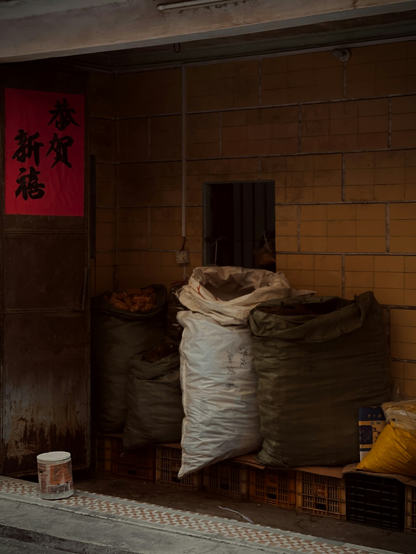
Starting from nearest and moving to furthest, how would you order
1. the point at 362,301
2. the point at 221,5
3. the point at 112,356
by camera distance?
the point at 221,5
the point at 362,301
the point at 112,356

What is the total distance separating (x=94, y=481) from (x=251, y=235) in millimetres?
2109

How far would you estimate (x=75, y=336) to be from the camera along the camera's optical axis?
4.92m

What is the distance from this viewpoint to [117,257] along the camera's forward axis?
593cm

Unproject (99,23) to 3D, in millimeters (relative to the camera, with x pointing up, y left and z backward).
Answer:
(1402, 601, -3977)

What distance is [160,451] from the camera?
195 inches

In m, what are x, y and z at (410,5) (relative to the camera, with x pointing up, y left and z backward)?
(1.22, -0.91, -3.22)

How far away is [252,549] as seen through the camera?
333 centimetres

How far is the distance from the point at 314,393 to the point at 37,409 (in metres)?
1.85

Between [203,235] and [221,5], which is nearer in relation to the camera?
[221,5]

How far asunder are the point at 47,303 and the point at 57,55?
1.60 meters

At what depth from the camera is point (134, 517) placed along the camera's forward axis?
3.76 meters

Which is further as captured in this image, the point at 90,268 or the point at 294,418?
the point at 90,268

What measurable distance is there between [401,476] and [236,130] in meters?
2.69

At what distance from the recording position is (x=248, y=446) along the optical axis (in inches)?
179

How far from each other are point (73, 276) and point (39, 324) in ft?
1.30

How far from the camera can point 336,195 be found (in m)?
4.95

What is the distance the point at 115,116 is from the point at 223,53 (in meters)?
1.06

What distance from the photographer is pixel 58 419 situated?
4.88 metres

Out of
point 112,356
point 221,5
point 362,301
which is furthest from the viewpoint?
point 112,356

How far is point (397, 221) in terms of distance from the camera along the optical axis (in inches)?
186

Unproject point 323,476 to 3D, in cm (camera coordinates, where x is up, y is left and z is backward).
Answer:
(-120, -69, -431)

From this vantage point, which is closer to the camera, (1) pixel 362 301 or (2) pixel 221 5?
(2) pixel 221 5
